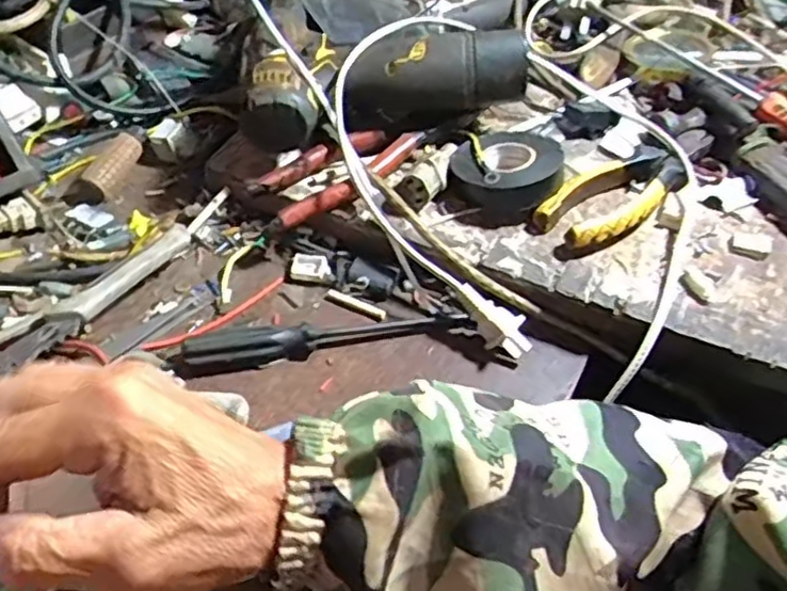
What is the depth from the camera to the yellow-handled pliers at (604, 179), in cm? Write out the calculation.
Edges: (532, 232), (676, 152)
Physical size across the view: about 11.4 cm
Apparent size = sqrt((676 - 532)^2 + (232 - 152)^2) = 165 px
Focal length: about 720 px
Depth = focal length * physical size / apparent size = 720 * 11.4 / 165 = 49.7 cm
